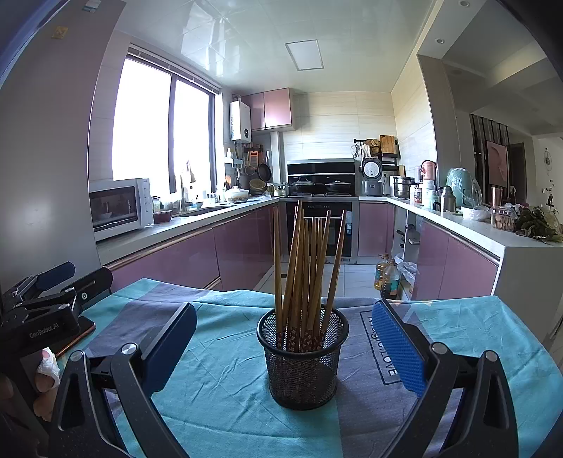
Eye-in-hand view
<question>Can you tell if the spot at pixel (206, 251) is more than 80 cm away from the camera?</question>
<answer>Yes.</answer>
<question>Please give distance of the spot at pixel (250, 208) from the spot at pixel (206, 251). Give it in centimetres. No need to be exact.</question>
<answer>68 cm.</answer>
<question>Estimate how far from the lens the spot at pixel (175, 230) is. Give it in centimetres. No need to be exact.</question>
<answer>89 cm.</answer>
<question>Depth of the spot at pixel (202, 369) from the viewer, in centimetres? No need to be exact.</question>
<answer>25 cm.</answer>
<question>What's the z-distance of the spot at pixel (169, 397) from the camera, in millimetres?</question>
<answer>189 mm.</answer>
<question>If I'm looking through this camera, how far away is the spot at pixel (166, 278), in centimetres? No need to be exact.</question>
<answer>83 cm.</answer>
